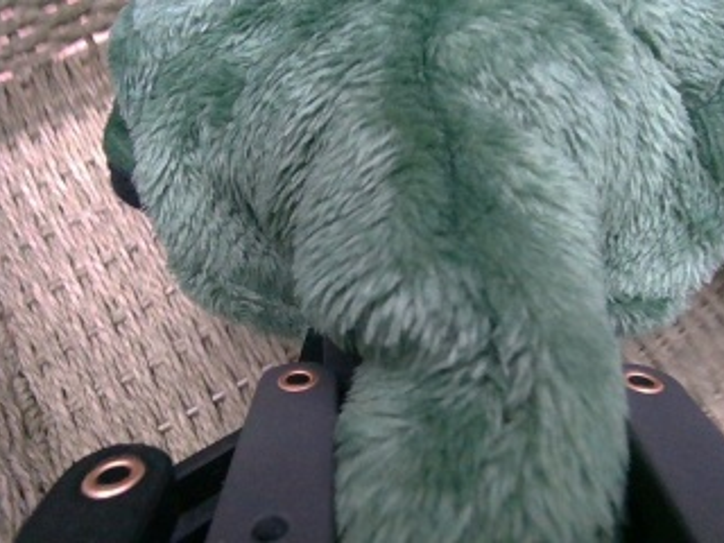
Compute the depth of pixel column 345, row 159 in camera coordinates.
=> ~7.9 cm
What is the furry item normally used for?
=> It is normally used for cuddling and play.
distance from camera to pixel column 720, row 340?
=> ~18.2 cm
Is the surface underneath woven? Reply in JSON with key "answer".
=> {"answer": "yes"}
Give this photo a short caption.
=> Green plush toy near a gripper
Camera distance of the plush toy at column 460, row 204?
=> ~7.2 cm
